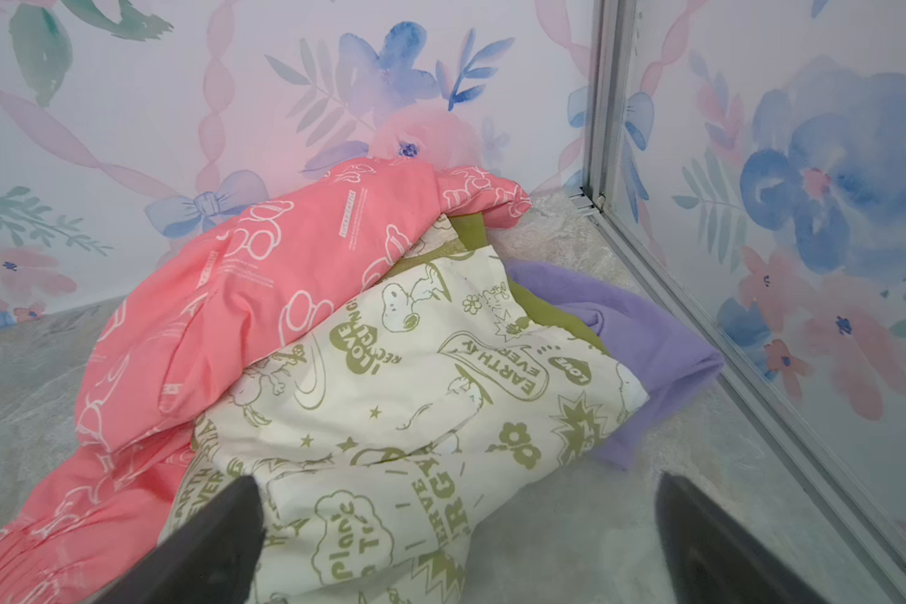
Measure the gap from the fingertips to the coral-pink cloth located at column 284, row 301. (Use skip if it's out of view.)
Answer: 22.1 cm
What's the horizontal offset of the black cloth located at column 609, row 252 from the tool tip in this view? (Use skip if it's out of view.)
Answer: skip
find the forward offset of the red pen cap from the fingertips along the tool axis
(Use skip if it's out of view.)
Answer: skip
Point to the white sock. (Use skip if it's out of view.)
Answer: skip
